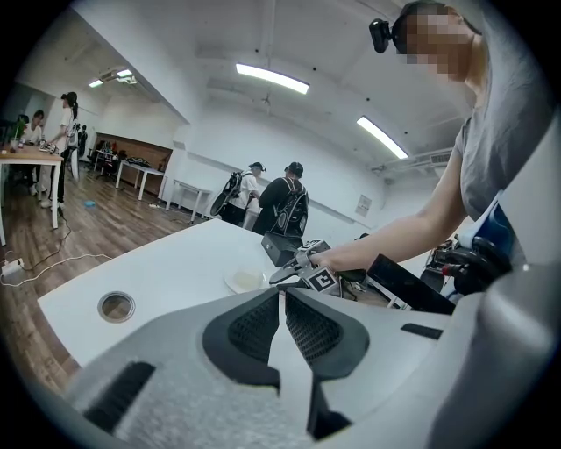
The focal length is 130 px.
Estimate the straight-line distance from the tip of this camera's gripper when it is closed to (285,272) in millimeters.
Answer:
235

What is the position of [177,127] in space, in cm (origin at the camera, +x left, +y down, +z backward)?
(247.4, -234.4, -230.1)

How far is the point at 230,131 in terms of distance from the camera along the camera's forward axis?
8.574 ft

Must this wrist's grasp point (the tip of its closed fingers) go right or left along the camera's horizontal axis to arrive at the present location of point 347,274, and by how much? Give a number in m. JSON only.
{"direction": "right", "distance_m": 0.980}

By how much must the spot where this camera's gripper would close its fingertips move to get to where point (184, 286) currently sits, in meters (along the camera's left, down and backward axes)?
(0.209, 0.077, -0.120)

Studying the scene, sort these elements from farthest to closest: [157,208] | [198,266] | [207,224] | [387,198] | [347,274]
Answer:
[387,198]
[157,208]
[347,274]
[207,224]
[198,266]

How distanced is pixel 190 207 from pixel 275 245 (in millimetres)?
3288

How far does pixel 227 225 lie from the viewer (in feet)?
2.545

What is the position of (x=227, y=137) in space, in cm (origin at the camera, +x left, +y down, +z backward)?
(121.3, -202.1, -263.5)

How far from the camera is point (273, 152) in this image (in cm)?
283.4

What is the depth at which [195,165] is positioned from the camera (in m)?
2.711

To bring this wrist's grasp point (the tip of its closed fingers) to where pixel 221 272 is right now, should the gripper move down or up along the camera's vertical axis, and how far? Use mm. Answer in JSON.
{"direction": "down", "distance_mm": 79}

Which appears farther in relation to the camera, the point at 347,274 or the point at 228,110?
the point at 228,110

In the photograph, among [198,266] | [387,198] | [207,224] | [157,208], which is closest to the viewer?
[198,266]

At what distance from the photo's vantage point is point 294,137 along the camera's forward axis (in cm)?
281.6

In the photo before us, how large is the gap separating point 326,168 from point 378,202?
1.914 m

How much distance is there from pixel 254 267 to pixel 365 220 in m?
3.943

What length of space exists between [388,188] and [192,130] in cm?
550.2

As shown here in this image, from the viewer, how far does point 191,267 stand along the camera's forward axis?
299 millimetres

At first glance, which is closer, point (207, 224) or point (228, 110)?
point (207, 224)

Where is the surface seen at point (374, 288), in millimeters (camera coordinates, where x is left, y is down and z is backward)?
(-2244, 1532, -2580)

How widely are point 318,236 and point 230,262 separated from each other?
3.210 meters

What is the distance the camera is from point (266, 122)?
8.765ft

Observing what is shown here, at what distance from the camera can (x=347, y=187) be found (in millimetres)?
3180

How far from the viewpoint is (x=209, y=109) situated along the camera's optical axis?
2391mm

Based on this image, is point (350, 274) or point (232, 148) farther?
point (232, 148)

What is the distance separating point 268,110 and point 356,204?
3.180 m
